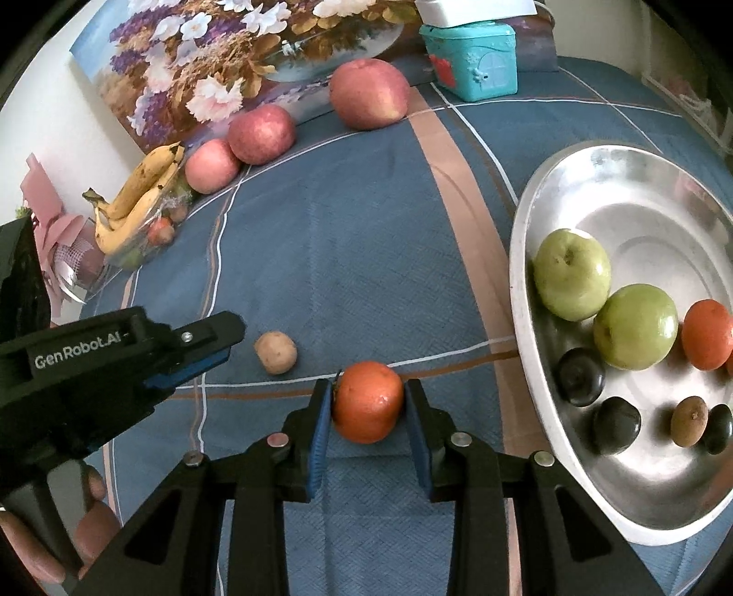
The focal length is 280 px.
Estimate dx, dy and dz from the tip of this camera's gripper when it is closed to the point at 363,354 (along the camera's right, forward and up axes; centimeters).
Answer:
(-0.2, 1.9, 1.5)

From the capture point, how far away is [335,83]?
0.627 feet

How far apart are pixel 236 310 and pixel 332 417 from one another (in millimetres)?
123

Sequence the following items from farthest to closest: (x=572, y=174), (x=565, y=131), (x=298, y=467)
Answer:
(x=565, y=131) > (x=572, y=174) > (x=298, y=467)

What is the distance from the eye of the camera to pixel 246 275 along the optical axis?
0.673 feet

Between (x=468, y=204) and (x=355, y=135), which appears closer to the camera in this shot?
(x=468, y=204)

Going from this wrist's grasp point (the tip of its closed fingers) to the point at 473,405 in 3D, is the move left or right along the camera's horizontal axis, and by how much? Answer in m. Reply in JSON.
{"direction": "right", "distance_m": 0.049}

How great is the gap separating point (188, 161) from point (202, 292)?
0.18 metres

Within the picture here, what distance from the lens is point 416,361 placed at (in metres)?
0.14

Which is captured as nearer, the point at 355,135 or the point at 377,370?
the point at 377,370

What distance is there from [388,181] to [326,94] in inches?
7.78

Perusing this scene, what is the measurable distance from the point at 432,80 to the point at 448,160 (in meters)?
0.18

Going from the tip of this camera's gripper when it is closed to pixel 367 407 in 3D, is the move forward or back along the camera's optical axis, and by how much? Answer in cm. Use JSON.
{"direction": "back", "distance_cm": 2.0}

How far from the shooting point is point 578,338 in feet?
0.36

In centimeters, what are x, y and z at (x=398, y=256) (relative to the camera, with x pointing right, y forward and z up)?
(1.9, 16.1, 3.4)

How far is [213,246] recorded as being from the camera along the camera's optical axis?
24.0cm

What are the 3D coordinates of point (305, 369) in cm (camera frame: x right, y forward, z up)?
(-3.4, 15.7, -3.2)

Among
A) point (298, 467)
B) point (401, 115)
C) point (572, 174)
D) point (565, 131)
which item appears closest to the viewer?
point (298, 467)

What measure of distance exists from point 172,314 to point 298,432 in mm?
228

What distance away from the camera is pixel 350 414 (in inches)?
4.35

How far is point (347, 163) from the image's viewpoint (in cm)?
21.1

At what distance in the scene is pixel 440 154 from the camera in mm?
178

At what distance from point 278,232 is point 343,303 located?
9.2 cm

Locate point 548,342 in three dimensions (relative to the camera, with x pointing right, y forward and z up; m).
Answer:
(0.081, 0.105, -0.012)

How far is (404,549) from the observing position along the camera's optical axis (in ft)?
0.33

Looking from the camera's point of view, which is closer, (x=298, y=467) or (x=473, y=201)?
(x=298, y=467)

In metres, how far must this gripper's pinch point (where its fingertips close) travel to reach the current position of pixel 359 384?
0.02
